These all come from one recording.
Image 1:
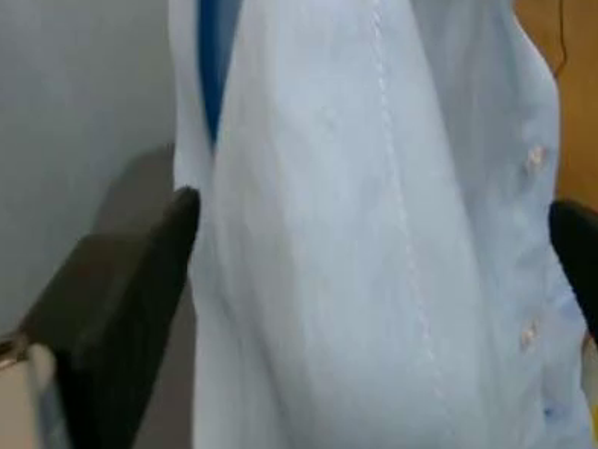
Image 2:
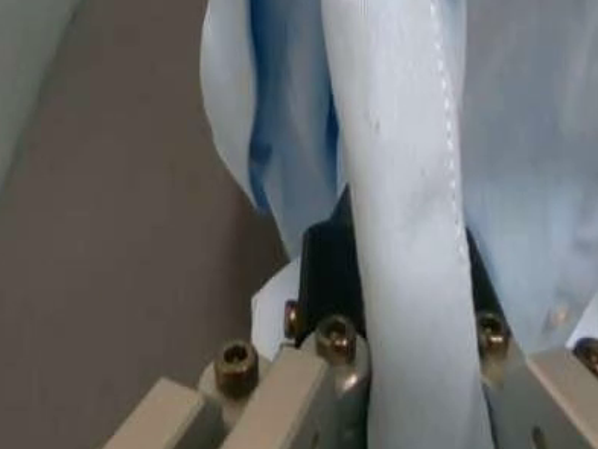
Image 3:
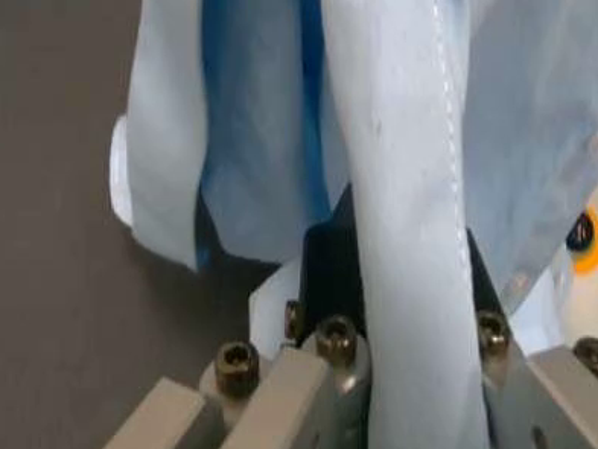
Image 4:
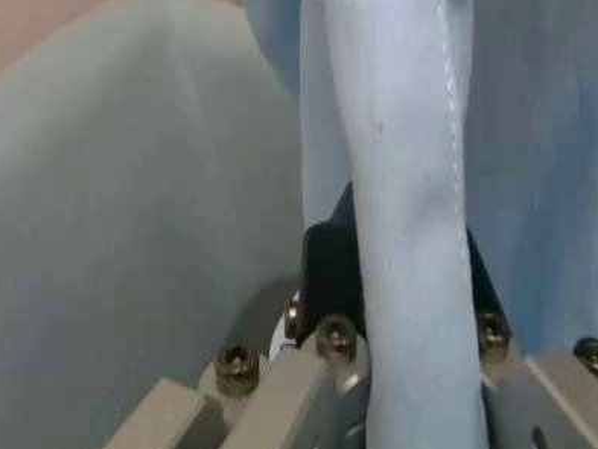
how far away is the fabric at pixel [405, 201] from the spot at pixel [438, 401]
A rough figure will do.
1 inch

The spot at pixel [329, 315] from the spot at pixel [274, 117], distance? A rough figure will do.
22 inches

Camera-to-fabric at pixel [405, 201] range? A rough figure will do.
4 inches

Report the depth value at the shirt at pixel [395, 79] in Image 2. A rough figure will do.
4 inches

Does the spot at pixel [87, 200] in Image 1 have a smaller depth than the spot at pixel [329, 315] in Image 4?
no

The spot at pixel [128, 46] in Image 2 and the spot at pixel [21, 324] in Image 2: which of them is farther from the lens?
the spot at pixel [128, 46] in Image 2

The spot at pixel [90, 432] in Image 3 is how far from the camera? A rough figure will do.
16 inches

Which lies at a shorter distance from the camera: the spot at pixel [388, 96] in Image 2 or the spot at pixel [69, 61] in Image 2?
the spot at pixel [388, 96] in Image 2

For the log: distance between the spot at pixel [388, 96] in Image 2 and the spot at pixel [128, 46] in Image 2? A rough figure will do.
22 inches

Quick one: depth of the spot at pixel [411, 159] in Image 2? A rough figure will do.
4 inches

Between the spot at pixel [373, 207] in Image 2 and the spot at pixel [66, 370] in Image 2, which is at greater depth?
the spot at pixel [66, 370] in Image 2

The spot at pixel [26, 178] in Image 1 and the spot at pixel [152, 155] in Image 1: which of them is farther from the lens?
the spot at pixel [152, 155] in Image 1

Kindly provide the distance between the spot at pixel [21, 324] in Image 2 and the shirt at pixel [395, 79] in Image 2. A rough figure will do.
18 inches

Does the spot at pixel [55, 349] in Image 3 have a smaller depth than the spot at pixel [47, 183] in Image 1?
yes

